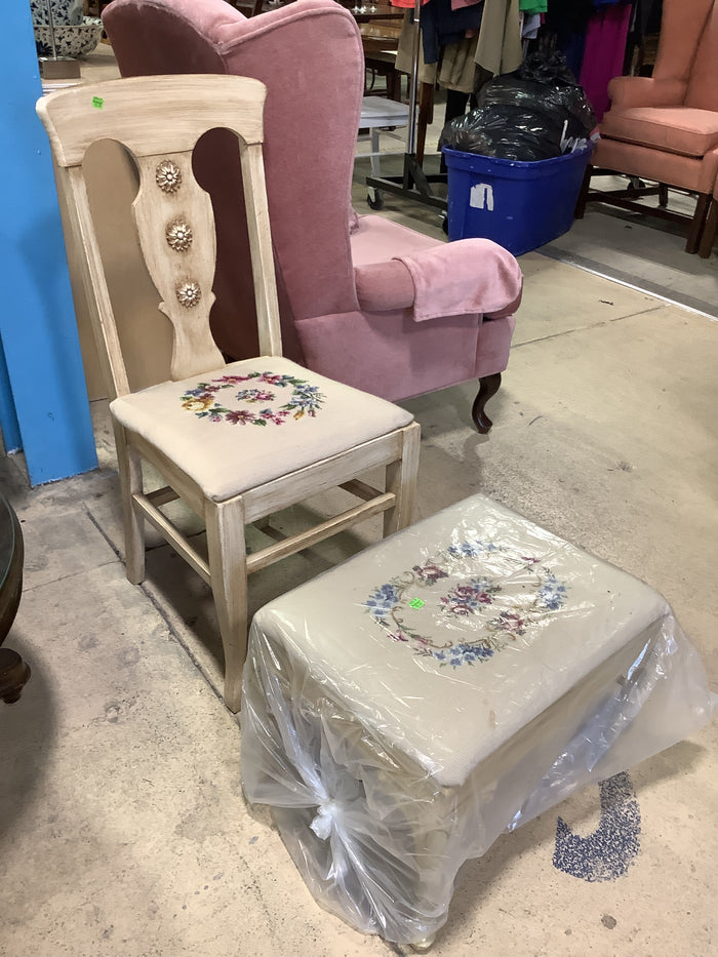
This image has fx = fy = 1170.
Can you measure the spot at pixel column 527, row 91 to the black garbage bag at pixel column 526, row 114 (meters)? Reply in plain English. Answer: Between the spot at pixel column 527, row 91 and the black garbage bag at pixel column 526, row 114, the distance is 0.13 m.
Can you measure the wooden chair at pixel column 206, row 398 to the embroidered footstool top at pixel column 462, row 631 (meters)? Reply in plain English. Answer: Between the wooden chair at pixel column 206, row 398 and the embroidered footstool top at pixel column 462, row 631, the distance is 0.62 m.
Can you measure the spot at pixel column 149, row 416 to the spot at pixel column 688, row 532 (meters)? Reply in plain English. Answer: Between the spot at pixel column 149, row 416 and the spot at pixel column 688, row 532, the distance is 1.18 m.
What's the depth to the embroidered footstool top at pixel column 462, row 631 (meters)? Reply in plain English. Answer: Measured from the camera, the embroidered footstool top at pixel column 462, row 631 is 1.74 m away.
